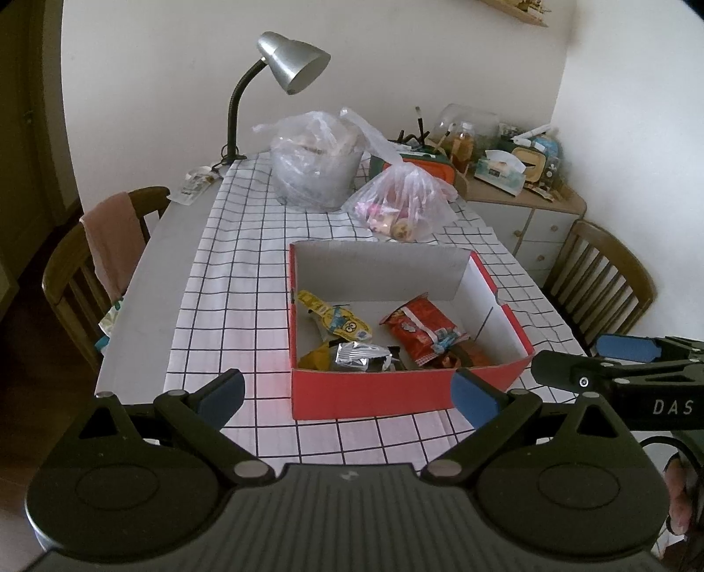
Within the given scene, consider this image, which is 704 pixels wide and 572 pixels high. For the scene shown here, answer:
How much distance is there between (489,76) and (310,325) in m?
1.093

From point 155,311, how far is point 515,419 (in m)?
0.509

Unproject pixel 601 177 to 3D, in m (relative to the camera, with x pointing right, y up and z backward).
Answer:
(0.936, 0.430, -0.894)

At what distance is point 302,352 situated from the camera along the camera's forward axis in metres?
0.436

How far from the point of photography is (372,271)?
0.487m

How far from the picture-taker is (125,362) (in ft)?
1.221

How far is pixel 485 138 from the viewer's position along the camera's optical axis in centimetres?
101.7

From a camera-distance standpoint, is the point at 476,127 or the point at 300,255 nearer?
the point at 300,255

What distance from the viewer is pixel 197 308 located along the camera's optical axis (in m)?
0.464

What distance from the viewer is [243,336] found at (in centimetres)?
44.1

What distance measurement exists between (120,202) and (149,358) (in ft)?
1.578

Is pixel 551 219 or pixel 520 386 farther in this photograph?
pixel 551 219

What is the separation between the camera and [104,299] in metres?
0.659

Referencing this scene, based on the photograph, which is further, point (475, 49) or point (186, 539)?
point (475, 49)

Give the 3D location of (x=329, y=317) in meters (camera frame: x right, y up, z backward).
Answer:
(-0.025, -0.032, -0.442)

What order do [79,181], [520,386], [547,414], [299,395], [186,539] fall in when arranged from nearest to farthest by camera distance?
[186,539]
[547,414]
[299,395]
[520,386]
[79,181]

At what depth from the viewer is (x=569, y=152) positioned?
1027 mm

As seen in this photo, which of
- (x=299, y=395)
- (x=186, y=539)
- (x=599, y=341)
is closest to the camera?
(x=186, y=539)

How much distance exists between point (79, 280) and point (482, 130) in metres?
1.313

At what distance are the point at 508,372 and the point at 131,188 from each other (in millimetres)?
1186

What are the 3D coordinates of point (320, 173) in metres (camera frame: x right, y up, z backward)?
(-0.060, 0.252, -0.661)

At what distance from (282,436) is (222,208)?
52.7cm

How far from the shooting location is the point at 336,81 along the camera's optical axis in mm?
865
